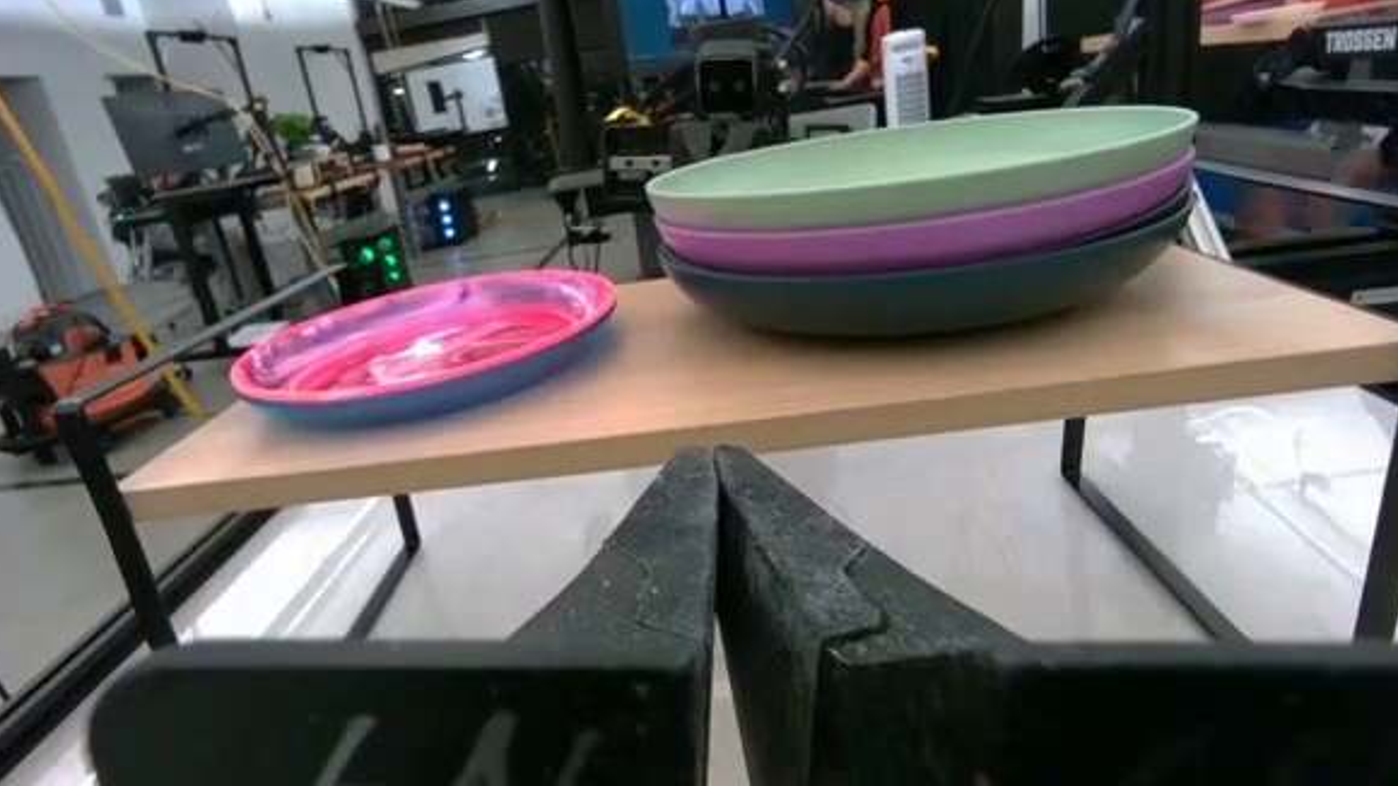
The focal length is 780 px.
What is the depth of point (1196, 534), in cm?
38.3
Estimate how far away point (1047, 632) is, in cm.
33.6
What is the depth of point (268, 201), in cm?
392.2
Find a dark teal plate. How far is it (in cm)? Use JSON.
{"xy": [982, 295], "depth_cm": 24.1}
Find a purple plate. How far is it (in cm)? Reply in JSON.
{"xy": [1025, 230], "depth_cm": 23.2}
